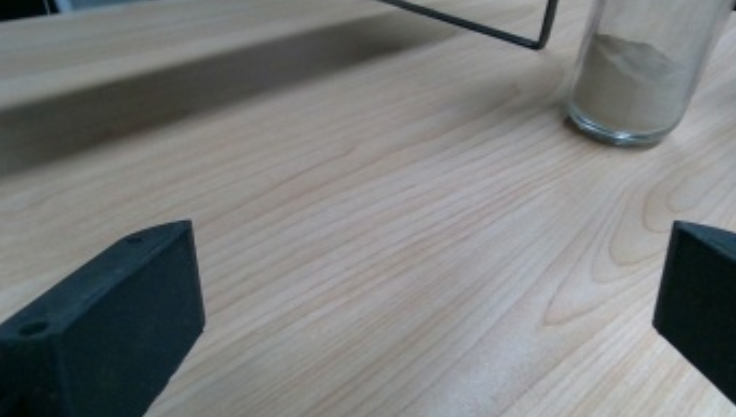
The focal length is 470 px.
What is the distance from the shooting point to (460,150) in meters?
0.214

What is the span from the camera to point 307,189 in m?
0.188

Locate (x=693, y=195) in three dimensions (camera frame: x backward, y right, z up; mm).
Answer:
(-189, 135, 5)

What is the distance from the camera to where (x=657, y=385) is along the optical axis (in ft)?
0.394

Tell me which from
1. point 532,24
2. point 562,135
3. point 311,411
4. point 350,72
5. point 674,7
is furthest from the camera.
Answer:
point 532,24

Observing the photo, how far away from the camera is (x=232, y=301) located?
0.142 meters

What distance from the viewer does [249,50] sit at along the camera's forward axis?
1.006 ft

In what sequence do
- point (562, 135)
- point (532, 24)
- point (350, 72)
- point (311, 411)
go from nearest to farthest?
point (311, 411) → point (562, 135) → point (350, 72) → point (532, 24)

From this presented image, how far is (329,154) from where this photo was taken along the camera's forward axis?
20.9 centimetres

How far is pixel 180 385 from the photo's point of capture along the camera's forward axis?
119 mm

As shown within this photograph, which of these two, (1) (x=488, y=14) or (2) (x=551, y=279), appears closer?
(2) (x=551, y=279)

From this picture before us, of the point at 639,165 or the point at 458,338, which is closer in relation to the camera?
the point at 458,338

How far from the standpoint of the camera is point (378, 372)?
123 mm

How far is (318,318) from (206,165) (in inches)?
3.86

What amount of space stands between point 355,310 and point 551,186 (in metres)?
0.104

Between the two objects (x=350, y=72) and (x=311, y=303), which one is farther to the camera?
(x=350, y=72)

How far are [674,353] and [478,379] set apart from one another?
58mm

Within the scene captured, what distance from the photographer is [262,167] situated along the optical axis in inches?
7.88

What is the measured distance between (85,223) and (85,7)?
4.333 feet

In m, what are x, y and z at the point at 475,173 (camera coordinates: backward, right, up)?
(-0.200, 0.046, 0.015)

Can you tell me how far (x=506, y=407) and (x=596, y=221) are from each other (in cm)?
9.1

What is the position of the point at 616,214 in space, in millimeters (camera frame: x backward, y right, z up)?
(-179, 96, -3)

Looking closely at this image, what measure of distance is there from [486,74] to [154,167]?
0.194 m
